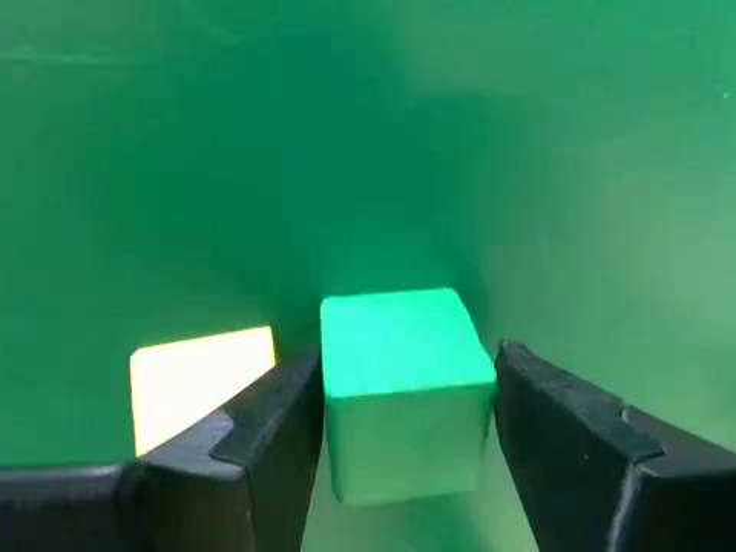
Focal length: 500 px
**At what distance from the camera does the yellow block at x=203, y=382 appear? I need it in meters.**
0.108 meters.

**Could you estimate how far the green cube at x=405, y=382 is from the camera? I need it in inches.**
3.6 inches.

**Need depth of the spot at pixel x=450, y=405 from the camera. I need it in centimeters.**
9.2 centimeters.

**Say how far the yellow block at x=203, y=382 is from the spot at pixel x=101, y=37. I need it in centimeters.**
6.9 centimeters.

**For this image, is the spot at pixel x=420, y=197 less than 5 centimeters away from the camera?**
No.

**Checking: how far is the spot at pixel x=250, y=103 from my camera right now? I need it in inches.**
3.6 inches.

